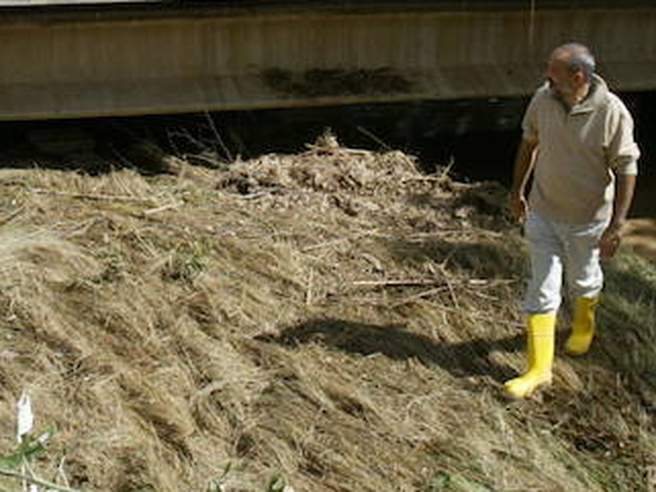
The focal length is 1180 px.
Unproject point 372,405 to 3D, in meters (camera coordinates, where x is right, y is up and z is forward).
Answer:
(0.20, -0.72, 5.58)

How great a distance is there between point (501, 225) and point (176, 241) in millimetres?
2234

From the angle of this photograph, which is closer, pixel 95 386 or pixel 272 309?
pixel 95 386

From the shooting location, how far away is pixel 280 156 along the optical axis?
28.3 ft

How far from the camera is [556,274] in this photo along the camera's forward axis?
587 centimetres

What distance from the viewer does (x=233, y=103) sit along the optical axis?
27.2 feet

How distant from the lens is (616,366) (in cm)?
628

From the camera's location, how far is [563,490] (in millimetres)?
5206

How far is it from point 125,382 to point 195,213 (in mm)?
2199

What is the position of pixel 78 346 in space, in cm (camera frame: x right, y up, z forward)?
(-121, -48, 572)

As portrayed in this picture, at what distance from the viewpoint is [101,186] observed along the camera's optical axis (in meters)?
7.77

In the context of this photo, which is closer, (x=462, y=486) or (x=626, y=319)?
(x=462, y=486)

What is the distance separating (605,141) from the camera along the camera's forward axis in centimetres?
553

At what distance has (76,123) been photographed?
8933mm

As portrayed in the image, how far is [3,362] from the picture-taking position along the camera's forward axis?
544cm

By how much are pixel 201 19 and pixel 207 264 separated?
7.02 ft

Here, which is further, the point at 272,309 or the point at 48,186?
the point at 48,186

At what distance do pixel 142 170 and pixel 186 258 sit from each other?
5.80 ft

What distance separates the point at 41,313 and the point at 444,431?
6.71 ft

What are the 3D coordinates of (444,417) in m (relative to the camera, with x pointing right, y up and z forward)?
(0.53, -0.78, 5.63)

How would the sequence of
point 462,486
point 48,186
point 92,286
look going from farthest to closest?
1. point 48,186
2. point 92,286
3. point 462,486

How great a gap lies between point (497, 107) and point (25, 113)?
18.5 feet

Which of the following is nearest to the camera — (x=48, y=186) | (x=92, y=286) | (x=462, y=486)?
(x=462, y=486)
